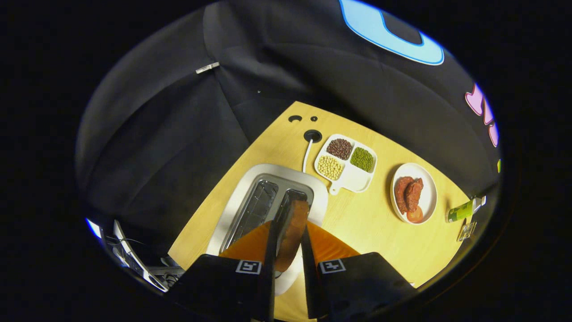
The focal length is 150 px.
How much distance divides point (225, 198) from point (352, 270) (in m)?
0.35

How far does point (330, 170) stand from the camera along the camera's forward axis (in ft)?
1.16

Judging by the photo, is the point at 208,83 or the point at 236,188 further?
the point at 208,83

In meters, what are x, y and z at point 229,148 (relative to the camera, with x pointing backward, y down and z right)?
(-0.784, -0.119, -0.350)

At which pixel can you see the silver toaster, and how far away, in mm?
[241,196], 174 mm

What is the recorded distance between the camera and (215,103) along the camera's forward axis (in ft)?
1.99

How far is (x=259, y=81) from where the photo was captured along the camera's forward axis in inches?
21.66

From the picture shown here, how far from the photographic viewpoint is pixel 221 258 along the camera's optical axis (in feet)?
0.21

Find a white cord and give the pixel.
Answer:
(306, 157)

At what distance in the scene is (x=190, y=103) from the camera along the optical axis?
0.49 meters

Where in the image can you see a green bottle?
(463,210)

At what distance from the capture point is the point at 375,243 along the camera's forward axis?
263 millimetres

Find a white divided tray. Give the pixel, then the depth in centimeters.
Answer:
(353,179), 33.8 centimeters

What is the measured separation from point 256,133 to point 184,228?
2.094 ft

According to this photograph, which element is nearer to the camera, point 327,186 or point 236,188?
point 236,188

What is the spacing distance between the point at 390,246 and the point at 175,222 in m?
0.99

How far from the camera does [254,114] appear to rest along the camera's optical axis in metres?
0.73

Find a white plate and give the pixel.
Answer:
(430, 192)

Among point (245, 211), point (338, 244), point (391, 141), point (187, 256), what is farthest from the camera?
point (391, 141)

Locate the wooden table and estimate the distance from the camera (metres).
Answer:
[357, 218], 0.301 metres

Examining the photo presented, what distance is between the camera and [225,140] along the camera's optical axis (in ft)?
2.45

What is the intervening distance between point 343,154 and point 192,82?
27.63 inches

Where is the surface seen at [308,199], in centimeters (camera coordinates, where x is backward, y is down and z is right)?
(-17.2, 4.5, 2.2)
